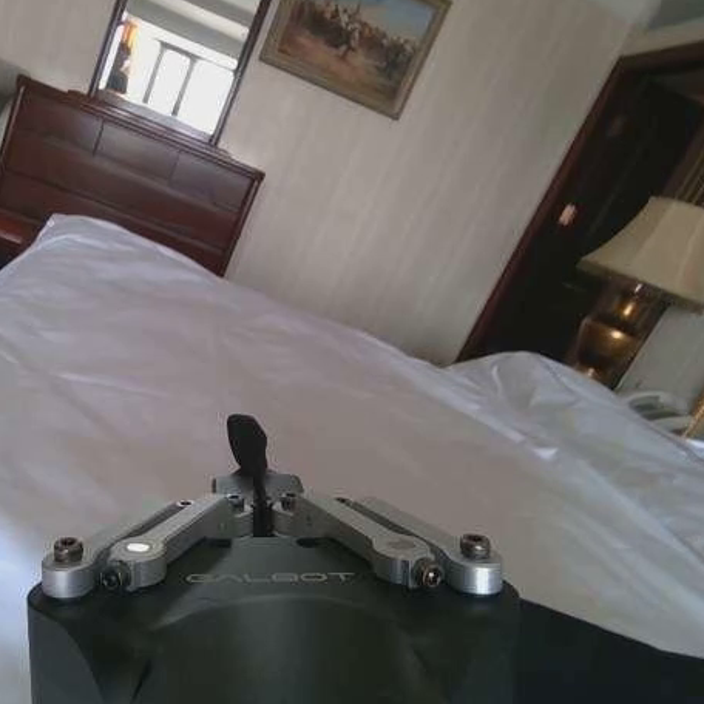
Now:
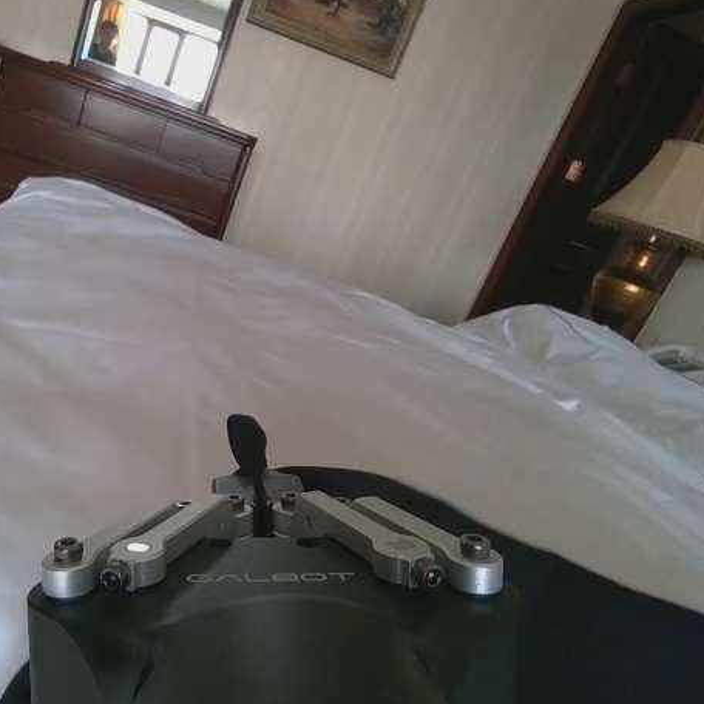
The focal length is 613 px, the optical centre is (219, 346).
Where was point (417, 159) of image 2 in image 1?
[417, 198]
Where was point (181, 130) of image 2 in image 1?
[193, 162]
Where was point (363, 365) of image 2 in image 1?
[362, 414]
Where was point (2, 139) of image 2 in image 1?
[20, 164]
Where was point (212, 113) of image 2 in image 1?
[222, 145]
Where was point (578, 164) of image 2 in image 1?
[571, 208]
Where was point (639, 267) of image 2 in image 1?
[624, 315]
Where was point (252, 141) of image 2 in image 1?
[260, 175]
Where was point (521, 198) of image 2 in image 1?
[515, 238]
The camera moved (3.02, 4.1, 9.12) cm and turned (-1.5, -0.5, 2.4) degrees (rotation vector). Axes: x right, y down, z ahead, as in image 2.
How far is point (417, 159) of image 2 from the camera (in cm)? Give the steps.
Same point in image 1: (417, 198)
Lens distortion: small
With the camera's turn undone = (417, 198) rotated by (1.5, 0.5, -2.4) degrees = (418, 172)
Shift in y = 172 - 159 = 13 px
Pixels from centre = 172 - 346 = -174 px
Depth = (focal length * move down - pixels from centre * move ahead) / shift = (613 * 4.1 - (-174) * 9.12) / 13 = (2513.3 - (-1586.88)) / 13 = 4100.18 / 13 = 315.4 cm
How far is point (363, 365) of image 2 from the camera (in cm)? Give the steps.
Same point in image 1: (362, 414)
Lens distortion: small
With the camera's turn undone = (362, 414) rotated by (1.5, 0.5, -2.4) degrees = (370, 392)
Shift in y = 392 - 365 = 27 px
Pixels from centre = 392 - 346 = 46 px
Depth = (focal length * move down - pixels from centre * move ahead) / shift = (613 * 4.1 - 46 * 9.12) / 27 = (2513.3 - 419.52) / 27 = 2093.78 / 27 = 77.5 cm
